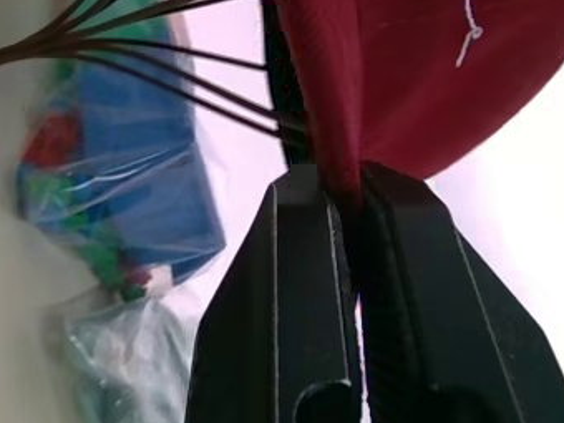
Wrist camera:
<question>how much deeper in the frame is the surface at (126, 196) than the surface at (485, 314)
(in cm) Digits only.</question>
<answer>37.3</answer>
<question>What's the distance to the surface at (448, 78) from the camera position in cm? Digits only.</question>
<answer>14.1</answer>
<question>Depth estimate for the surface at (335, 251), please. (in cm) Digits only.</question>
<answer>7.3</answer>
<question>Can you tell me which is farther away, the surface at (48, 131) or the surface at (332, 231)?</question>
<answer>surface at (48, 131)</answer>
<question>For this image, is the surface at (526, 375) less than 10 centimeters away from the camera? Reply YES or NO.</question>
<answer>YES.</answer>
